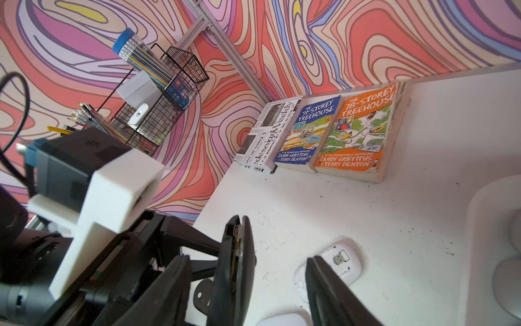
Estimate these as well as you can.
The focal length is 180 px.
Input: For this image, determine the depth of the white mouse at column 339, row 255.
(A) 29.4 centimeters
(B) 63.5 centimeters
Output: A
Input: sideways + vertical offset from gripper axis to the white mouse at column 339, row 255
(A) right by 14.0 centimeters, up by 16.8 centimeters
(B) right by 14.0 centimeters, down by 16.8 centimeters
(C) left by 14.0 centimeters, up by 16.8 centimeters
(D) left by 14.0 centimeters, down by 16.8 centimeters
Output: B
